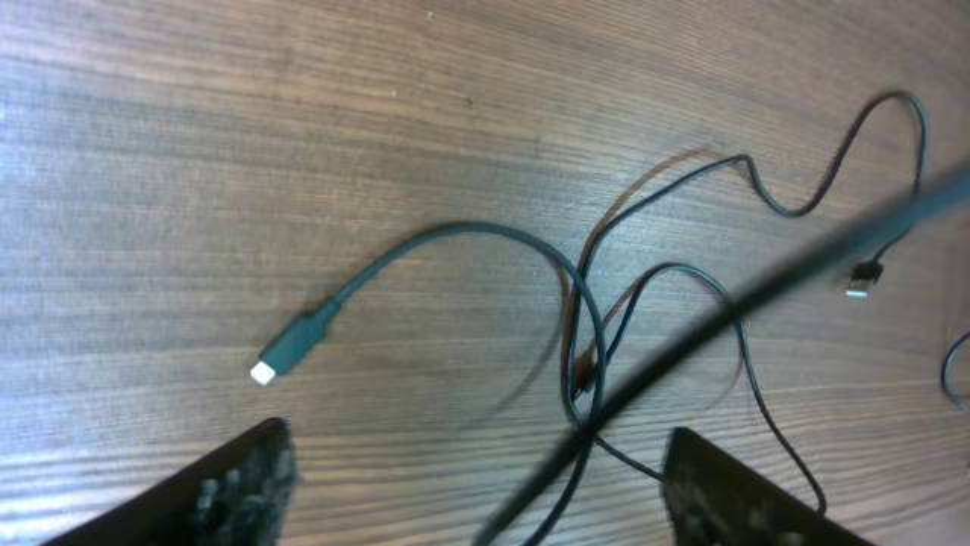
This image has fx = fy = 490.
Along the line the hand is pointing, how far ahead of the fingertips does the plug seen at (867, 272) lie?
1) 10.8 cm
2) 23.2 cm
2) 23.2 cm
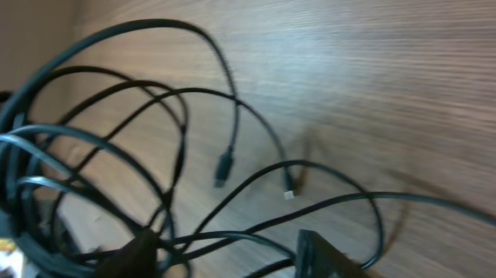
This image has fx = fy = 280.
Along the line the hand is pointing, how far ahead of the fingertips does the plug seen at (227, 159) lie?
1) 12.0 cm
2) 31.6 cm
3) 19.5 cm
3) 19.5 cm
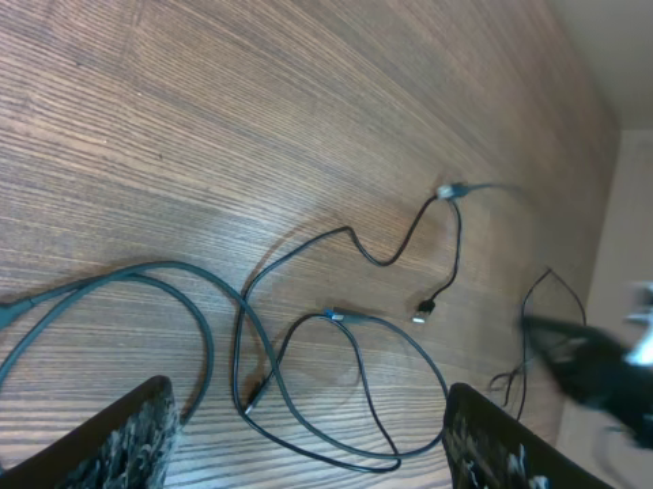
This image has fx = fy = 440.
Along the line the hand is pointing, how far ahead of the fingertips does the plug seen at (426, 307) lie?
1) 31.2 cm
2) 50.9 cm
1) 31.2 cm
